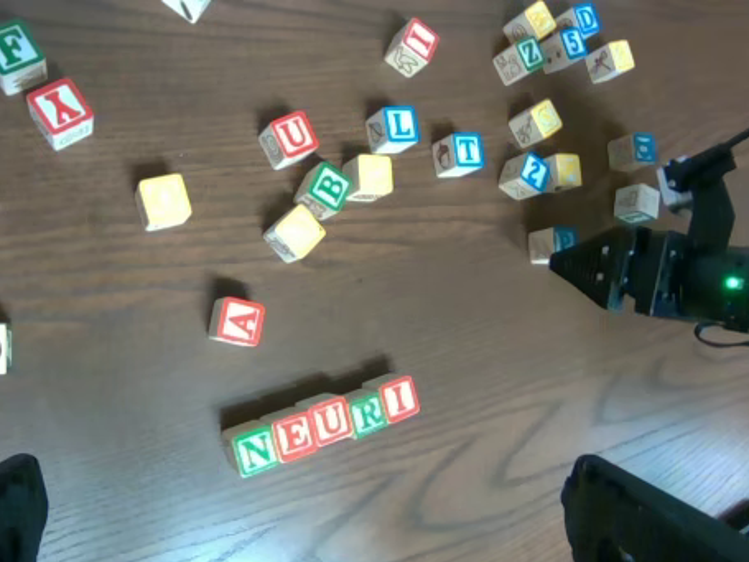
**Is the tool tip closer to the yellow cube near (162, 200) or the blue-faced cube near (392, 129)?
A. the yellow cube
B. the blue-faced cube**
A

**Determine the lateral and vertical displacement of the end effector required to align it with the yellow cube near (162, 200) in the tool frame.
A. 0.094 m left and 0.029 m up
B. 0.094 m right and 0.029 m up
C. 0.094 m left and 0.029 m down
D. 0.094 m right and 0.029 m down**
C

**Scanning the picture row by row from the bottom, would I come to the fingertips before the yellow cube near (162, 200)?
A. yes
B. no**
A

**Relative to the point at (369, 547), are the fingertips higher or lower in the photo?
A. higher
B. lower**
A

